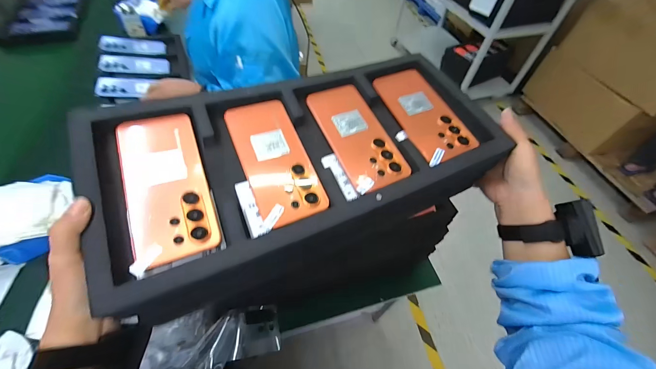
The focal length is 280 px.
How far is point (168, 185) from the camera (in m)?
0.30
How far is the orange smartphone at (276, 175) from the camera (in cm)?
34.2
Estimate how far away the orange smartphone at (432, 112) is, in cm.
39.6
